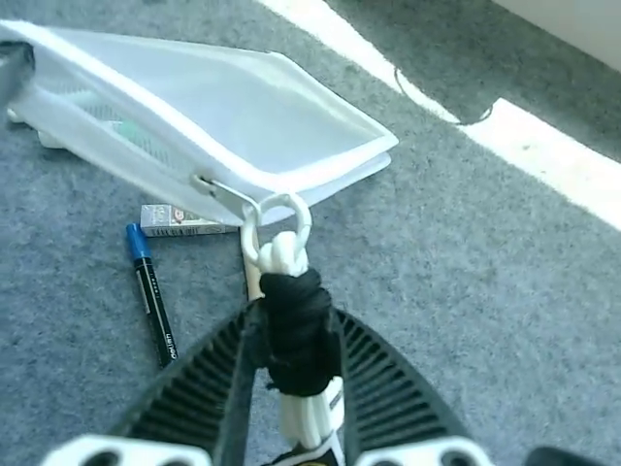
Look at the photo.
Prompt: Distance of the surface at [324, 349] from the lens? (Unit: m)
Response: 0.120 m

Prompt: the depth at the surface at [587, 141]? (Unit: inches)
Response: 15.3 in

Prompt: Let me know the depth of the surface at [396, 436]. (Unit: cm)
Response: 8.0 cm

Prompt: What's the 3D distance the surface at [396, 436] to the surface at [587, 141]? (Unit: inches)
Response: 15.6 in

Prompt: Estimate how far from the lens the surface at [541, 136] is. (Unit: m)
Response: 0.380 m

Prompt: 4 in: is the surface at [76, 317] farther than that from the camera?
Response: yes

